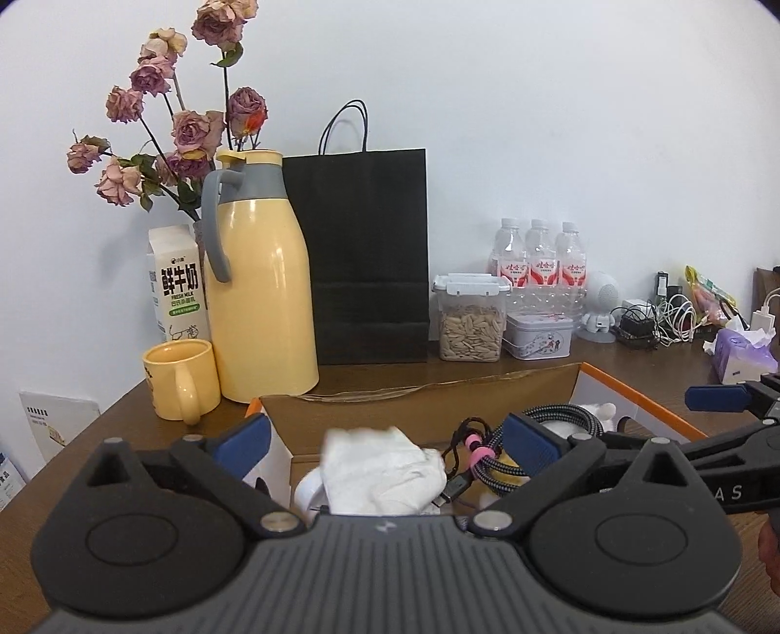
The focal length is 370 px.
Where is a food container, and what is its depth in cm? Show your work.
Pixel: (472, 300)
Edge pixels: (439, 317), (505, 317)
Span in the image = 505 - 439 = 66 px
True span ≈ 10.3 cm
Distance = focal length × true span / span in the image = 370 × 10.3 / 66 = 57.7 cm
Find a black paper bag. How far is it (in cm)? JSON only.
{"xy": [361, 206], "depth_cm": 52.0}
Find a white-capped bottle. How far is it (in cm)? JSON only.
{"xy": [507, 258], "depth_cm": 61.9}
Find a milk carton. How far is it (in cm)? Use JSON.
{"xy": [174, 265], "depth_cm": 46.2}
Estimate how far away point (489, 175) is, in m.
0.609
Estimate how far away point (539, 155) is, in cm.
59.8
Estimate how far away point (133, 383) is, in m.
0.694
